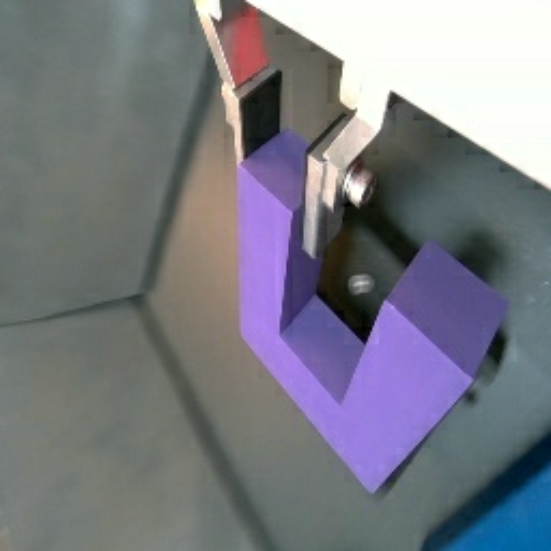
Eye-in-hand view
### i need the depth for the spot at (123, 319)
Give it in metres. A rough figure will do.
The spot at (123, 319) lies at roughly 0.39 metres from the camera.

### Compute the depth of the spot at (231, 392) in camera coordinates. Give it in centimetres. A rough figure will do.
The z-distance from the camera to the spot at (231, 392) is 31 centimetres.

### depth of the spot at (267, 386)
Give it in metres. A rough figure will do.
In this image, the depth of the spot at (267, 386) is roughly 0.28 metres.

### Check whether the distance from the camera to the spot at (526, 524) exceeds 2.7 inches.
yes

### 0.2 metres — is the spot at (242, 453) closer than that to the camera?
no

